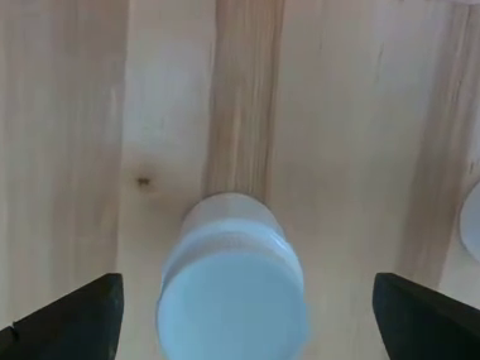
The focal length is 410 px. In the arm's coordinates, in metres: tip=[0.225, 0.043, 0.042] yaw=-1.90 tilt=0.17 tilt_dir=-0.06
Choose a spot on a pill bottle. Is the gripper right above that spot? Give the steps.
Pill bottle: pixel (231, 307)
Going straight down, the gripper lands at: (259, 297)
Offset right in the image ≈ -0.007 m
Offset up in the image ≈ 0.004 m
Image right, in the arm's axes = (cos(yaw), sin(yaw)) = (cos(-1.90), sin(-1.90)) = (-0.323, -0.946)
Image up, in the arm's axes = (-sin(yaw), cos(yaw)) = (0.946, -0.323)
Move = offset right × image right + offset up × image up = -0.007 × (-0.323, -0.946) + 0.004 × (0.946, -0.323) = (0.006, 0.005) m
Target = tip + move = (0.225, 0.043) + (0.006, 0.005) = (0.231, 0.048) m
Length of the move = √(0.006² + 0.005²) = 0.008 m
Lined up (within 0.02 m)? 0.008 < 0.02, so yes
